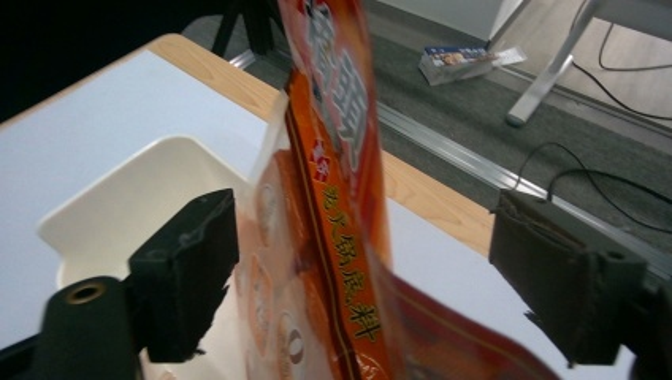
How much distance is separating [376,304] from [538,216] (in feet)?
0.190

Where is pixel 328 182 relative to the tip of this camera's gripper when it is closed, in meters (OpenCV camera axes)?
(-0.012, -0.009, 0.030)

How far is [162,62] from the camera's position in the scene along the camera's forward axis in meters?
0.478

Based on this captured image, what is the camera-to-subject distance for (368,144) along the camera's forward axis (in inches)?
4.42

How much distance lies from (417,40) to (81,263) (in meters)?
1.587

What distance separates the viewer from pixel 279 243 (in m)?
0.172

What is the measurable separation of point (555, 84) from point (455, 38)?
0.447m

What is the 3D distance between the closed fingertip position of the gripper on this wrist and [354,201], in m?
0.015

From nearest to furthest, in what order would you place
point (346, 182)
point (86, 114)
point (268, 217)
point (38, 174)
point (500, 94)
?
point (346, 182)
point (268, 217)
point (38, 174)
point (86, 114)
point (500, 94)

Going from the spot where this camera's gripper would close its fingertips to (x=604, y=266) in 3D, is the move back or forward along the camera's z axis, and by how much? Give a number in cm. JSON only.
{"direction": "back", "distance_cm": 5.2}

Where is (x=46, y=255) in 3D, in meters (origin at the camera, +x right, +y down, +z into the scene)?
(-0.270, 0.062, 0.319)

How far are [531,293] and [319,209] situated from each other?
0.084m

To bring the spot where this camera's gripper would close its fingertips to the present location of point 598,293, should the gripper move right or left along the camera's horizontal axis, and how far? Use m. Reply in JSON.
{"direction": "right", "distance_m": 0.039}

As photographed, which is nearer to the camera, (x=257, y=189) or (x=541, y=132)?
(x=257, y=189)

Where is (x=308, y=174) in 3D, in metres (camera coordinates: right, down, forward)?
(-0.012, -0.007, 0.154)

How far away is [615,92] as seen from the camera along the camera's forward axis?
52.61 inches

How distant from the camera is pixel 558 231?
0.233 ft

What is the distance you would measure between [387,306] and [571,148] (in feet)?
4.502

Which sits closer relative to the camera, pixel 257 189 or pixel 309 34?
pixel 309 34

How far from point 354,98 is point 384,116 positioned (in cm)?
122.8

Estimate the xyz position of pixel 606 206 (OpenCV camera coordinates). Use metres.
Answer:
(0.855, 0.054, 1.079)

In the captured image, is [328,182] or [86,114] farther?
[86,114]

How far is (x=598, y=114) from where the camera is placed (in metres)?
1.285

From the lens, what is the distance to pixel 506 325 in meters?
0.282

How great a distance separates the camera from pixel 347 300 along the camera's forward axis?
0.120 meters

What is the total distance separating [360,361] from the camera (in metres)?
0.112

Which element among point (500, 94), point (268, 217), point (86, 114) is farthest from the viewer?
point (500, 94)
